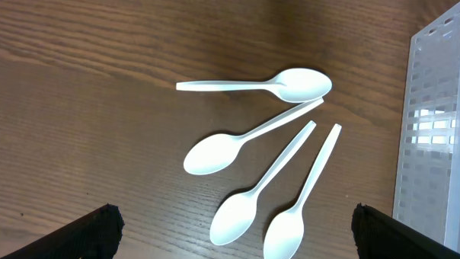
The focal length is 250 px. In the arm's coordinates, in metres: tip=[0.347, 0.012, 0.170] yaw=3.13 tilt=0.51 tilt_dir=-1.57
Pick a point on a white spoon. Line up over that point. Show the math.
White spoon: pixel (301, 84)
Spot straight below the gripper: (233, 171)
Error right in the picture ≈ 0.073 m
Error up in the picture ≈ 0.096 m
Picture right, in the arm's axes = (cos(yaw), sin(yaw)) = (cos(3.13), sin(3.13)) = (-1.000, 0.012)
Picture up, in the arm's axes = (-sin(yaw), cos(yaw)) = (-0.012, -1.000)
Move = error right × picture right + error up × picture up = 0.073 × (-1.000, 0.012) + 0.096 × (-0.012, -1.000) = (-0.074, -0.095) m
Target = tip + move = (0.347, 0.012) + (-0.074, -0.095) = (0.273, -0.083) m
Length of the move = √((-0.074)² + (-0.095)²) = 0.120 m
Lined up to begin with (within 0.02 m)? 0.120 ≥ 0.02, so no
